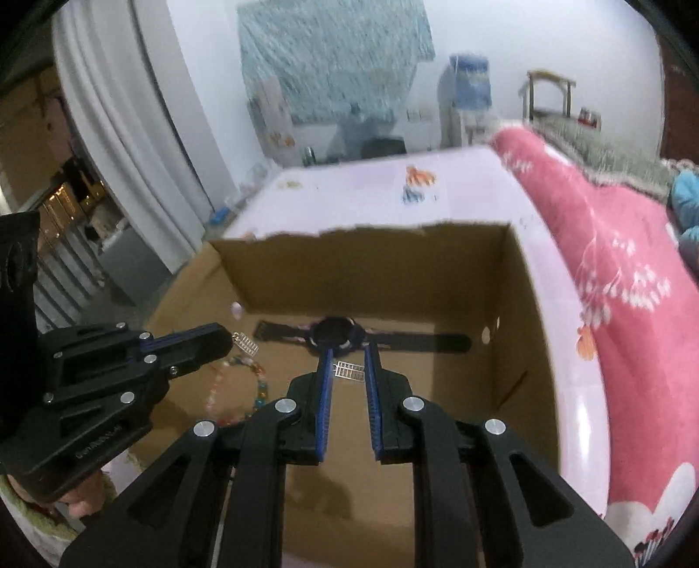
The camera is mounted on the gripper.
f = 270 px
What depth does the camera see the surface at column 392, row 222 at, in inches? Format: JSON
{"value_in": 15.9}
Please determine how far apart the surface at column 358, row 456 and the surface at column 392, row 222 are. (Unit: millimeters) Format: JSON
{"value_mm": 327}
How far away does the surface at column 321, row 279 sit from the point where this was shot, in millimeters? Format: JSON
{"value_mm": 263}
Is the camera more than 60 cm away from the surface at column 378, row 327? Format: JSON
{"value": false}
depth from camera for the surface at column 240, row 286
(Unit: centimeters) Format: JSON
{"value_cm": 30.2}
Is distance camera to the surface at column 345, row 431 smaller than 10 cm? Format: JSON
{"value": false}
